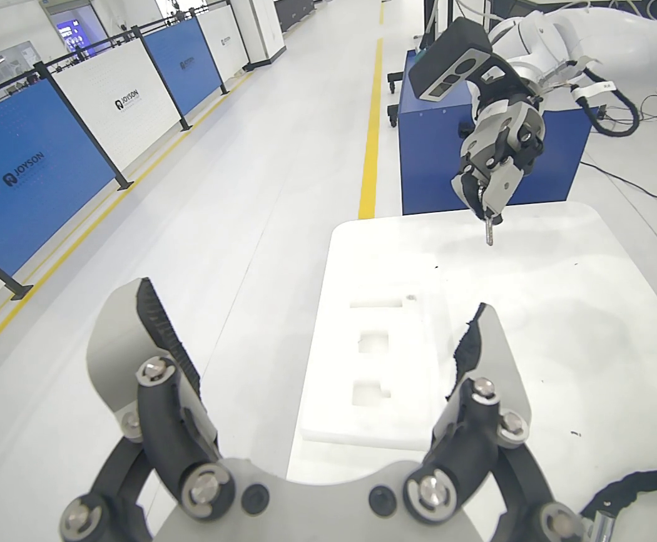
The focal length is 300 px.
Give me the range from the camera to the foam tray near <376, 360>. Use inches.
approximately 18 inches

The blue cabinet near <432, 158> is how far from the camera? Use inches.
approximately 29 inches

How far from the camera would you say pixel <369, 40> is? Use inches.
approximately 197 inches

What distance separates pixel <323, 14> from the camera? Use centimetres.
approximately 666 centimetres

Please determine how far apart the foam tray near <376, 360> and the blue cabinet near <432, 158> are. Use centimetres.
approximately 53 centimetres

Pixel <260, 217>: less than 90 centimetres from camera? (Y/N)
N

